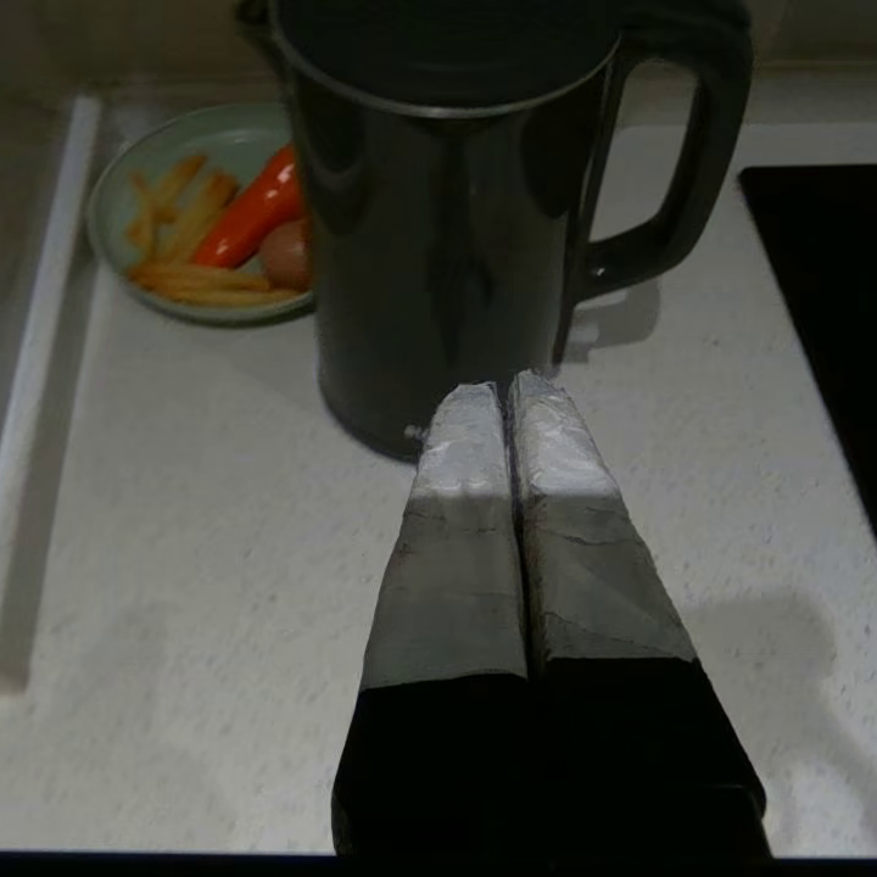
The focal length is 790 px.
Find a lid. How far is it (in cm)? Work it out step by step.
Pixel: (433, 56)
Endpoints: (289, 57), (609, 57)
Size in the image = 609 − 289 = 320 px
Real size ≈ 10.6 cm
Distance = focal length × real size ÷ size in the image = 790 × 10.6 ÷ 320 = 26.2 cm
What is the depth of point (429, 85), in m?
0.25
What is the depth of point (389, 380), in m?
0.39
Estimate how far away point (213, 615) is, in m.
0.42
